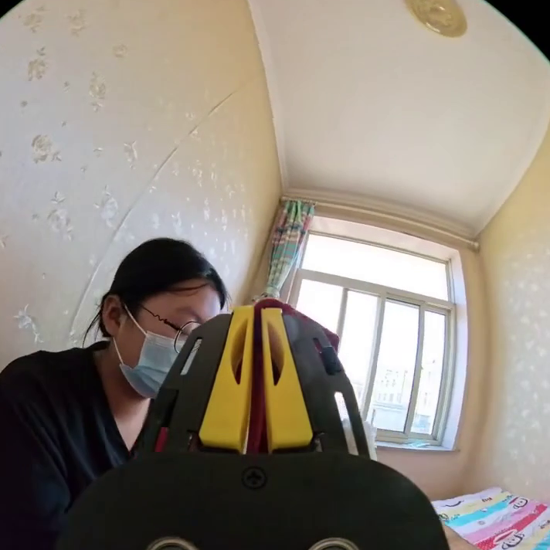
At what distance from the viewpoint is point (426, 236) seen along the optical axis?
2706mm

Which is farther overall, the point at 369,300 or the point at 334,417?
the point at 369,300

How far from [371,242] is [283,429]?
11.311 ft

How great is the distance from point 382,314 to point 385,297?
24.6 cm

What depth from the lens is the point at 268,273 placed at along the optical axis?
8.486ft

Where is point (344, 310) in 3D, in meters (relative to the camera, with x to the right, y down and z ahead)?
(0.902, 0.438, 2.695)

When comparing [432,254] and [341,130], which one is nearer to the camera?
[341,130]

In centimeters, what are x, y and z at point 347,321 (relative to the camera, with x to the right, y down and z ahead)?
(92.3, 56.6, 263.8)

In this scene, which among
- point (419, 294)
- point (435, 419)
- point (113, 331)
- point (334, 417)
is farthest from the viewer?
point (419, 294)

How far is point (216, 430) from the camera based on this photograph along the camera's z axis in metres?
0.053

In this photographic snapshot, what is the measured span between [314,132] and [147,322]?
272.7cm

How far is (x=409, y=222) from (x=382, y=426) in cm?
266.7

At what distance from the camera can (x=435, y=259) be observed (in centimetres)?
287.9

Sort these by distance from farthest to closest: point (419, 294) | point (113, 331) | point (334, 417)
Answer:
1. point (419, 294)
2. point (113, 331)
3. point (334, 417)

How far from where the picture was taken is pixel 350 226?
9.967 feet

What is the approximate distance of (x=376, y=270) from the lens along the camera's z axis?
2.915 metres

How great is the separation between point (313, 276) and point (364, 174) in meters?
1.516

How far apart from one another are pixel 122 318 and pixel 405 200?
132.14 inches

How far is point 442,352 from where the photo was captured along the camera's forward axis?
227.3 cm

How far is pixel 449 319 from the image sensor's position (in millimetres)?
2426

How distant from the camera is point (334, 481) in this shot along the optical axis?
37 mm

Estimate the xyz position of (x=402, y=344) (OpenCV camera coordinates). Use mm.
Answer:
(1633, 807, 2416)
